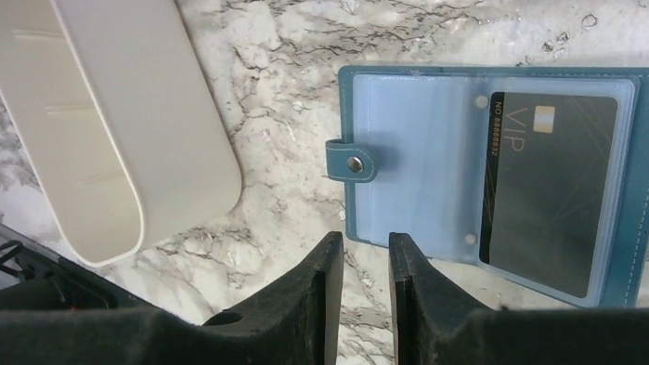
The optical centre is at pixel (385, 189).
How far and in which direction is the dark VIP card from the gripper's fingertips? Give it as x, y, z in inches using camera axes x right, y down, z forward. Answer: (3.0, -1.7, 0.8)
